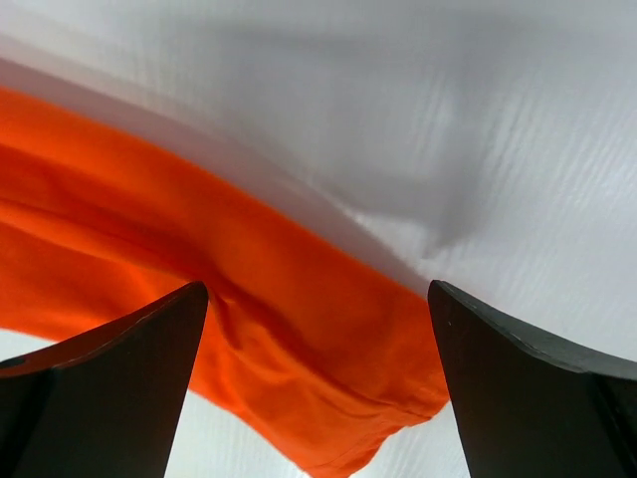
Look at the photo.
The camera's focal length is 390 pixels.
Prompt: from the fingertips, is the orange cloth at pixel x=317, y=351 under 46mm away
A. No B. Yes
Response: B.

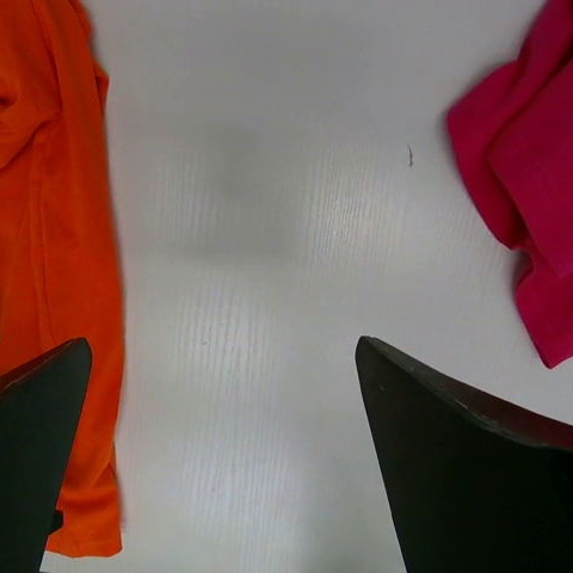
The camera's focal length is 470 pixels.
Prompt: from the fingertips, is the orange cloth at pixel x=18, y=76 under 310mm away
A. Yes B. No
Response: A.

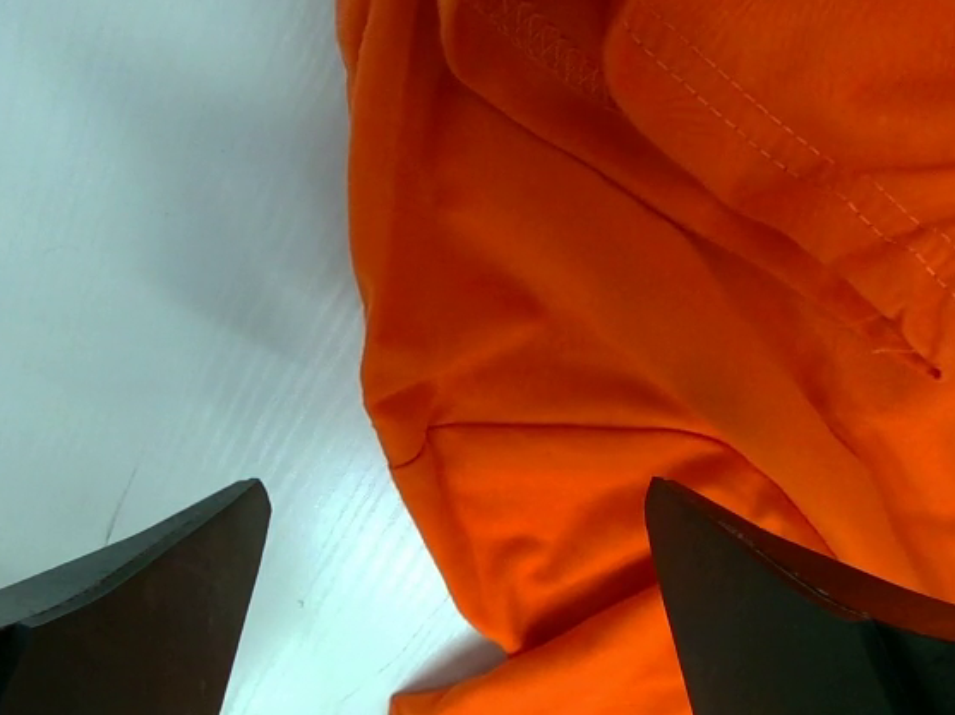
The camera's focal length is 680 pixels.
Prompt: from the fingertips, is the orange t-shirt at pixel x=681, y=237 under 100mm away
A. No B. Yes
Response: B.

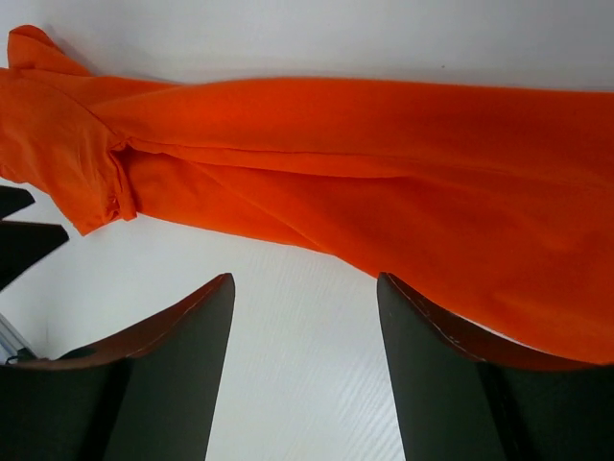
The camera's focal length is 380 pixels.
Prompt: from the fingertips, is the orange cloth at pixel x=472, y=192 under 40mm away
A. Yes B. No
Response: B.

